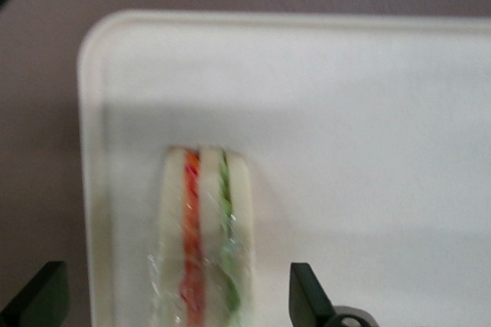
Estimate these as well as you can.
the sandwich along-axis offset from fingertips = 2.2 centimetres
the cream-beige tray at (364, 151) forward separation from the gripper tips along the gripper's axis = 6.5 centimetres
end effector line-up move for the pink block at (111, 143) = Not in frame
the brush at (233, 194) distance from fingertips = Not in the image
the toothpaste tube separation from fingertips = No toothpaste tube in view
